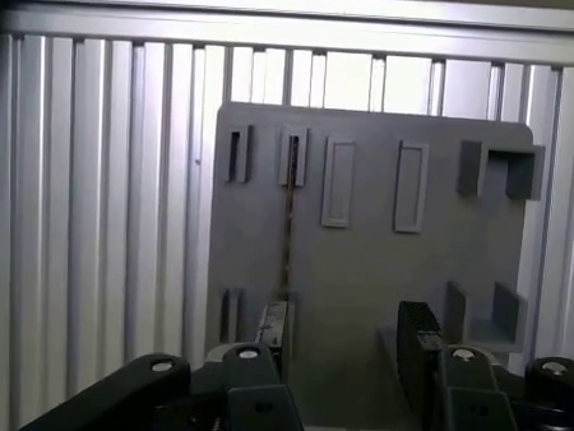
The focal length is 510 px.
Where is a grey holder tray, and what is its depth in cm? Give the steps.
Position in the image: (411, 202)
Endpoints: (360, 428), (382, 114)
Span in pixels = sqrt((382 - 360)^2 + (428 - 114)^2) = 315 px
Physical span: about 21.4 cm
Depth = focal length * physical span / span in pixels = 510 * 21.4 / 315 = 34.6 cm
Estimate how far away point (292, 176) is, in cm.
31.3
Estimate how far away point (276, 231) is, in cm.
33.1
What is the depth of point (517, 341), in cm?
30.2
